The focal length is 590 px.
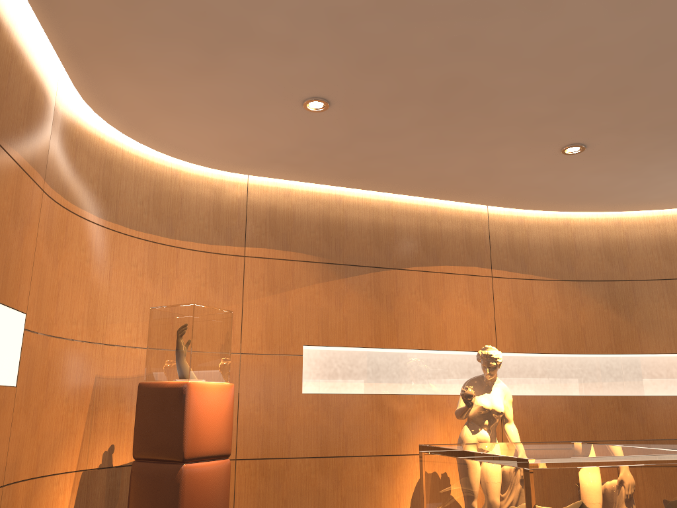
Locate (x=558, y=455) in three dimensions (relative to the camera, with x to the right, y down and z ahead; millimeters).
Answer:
(591, 540, 1572)

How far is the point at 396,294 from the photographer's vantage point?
5.46 meters

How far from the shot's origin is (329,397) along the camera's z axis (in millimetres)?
5023

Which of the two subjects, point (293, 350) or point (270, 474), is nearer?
point (270, 474)

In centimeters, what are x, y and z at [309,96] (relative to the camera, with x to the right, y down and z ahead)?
(-19, -103, 384)

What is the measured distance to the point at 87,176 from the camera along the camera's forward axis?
4.11 metres

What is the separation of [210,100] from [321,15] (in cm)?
117

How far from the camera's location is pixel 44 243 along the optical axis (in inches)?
140

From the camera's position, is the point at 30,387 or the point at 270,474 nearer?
the point at 30,387

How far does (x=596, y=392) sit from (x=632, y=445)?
13.6 feet

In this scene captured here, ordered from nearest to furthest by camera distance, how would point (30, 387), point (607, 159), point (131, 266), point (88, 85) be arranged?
point (30, 387)
point (88, 85)
point (131, 266)
point (607, 159)

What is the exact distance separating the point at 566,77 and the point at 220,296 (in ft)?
10.1

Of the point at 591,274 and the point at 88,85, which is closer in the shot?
the point at 88,85

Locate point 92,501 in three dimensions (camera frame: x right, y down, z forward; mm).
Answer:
(-1639, 1648, 3903)

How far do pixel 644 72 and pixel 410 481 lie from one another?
3.64 m

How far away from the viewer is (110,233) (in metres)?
4.29

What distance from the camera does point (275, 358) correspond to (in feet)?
16.2

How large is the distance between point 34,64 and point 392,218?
3315mm

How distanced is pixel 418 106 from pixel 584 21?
1.18 meters

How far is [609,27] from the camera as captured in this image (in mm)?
3133

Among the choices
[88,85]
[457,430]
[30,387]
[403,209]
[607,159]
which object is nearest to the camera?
[30,387]

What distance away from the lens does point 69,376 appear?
3.82 m

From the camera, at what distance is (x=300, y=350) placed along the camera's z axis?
504 cm
